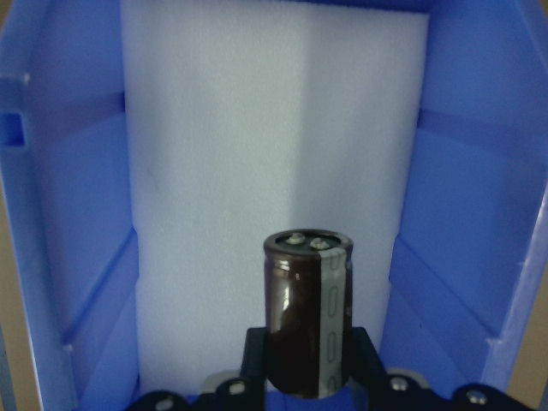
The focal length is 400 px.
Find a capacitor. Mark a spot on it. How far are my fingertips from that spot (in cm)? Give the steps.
Where the fingertips would meet: pixel (306, 351), depth ~ 16.0 cm
Capacitor: pixel (306, 261), depth ~ 13.0 cm
Forward = object depth - fingertip depth = 13.0 - 16.0 = -3.0 cm
Right of the fingertips ~ -0.2 cm
Down from the fingertips ~ -4.1 cm
Distance = sqrt(forward**2 + right**2 + down**2) = sqrt((-3.0)**2 + (-0.2)**2 + (-4.1)**2) = 5.1 cm
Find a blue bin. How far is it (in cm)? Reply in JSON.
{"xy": [471, 247], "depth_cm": 18.6}
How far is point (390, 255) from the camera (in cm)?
27.0
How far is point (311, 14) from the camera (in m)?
0.216
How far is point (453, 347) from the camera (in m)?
0.197
